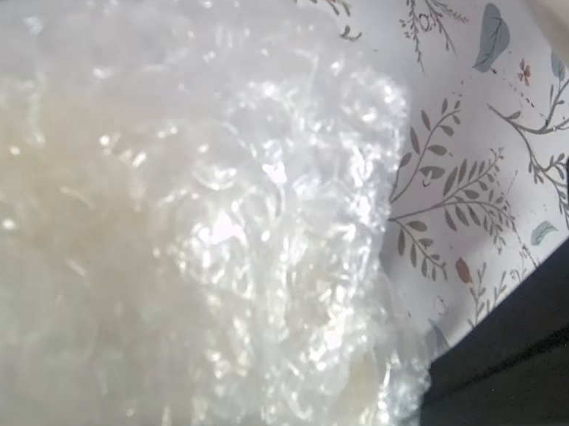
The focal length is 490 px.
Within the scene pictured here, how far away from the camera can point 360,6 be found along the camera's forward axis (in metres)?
0.140

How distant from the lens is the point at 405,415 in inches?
4.66

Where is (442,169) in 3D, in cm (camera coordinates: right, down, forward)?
(5.0, -1.3, 15.6)

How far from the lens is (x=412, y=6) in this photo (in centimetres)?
15.3

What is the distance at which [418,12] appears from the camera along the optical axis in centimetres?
15.5

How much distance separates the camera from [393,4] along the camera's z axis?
0.489 feet

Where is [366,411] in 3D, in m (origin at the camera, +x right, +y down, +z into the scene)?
(0.019, 0.044, 0.117)

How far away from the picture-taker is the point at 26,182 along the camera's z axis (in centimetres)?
8.3

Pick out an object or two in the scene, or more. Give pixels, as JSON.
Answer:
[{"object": "bubble wrap", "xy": [86, 193]}]

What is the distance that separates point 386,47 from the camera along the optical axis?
14.5 centimetres

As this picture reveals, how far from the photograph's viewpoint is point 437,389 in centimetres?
11.8
